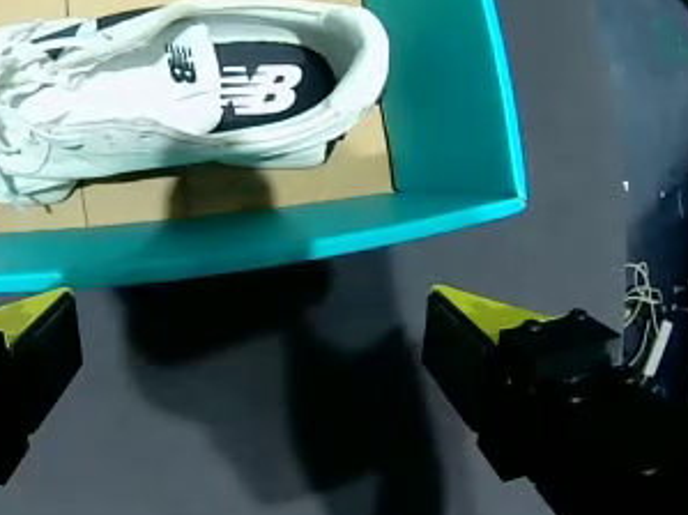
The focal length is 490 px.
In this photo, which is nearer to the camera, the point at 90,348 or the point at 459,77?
the point at 459,77

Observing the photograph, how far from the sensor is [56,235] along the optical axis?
249 millimetres

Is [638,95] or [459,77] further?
[638,95]

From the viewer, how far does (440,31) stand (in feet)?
0.80

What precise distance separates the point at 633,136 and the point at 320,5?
1711 millimetres

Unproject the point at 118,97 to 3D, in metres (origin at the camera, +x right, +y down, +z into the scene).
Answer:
(-0.103, -0.071, 0.198)

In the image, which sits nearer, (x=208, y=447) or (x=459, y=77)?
(x=459, y=77)

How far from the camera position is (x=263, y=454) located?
1.155 feet

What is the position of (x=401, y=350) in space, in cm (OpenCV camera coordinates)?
(4.6, 7.4, 37.5)

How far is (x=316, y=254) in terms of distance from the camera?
192mm

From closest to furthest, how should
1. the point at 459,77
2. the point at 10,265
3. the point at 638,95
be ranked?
the point at 10,265 → the point at 459,77 → the point at 638,95

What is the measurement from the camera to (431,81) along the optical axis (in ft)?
0.88

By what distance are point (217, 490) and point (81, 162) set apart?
10.76 inches

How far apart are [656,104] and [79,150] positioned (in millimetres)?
1974

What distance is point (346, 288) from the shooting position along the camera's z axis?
350 millimetres

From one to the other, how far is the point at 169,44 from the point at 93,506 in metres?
0.35

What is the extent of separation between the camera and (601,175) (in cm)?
43.4

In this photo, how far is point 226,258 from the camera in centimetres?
18.1

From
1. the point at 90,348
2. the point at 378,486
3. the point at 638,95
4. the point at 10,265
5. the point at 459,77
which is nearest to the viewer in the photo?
the point at 10,265

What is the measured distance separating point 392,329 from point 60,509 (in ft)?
0.98

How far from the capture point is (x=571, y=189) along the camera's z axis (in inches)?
16.46

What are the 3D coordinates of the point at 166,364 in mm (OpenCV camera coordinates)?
(-116, 78, 316)

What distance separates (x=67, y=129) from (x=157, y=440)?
23.8 centimetres
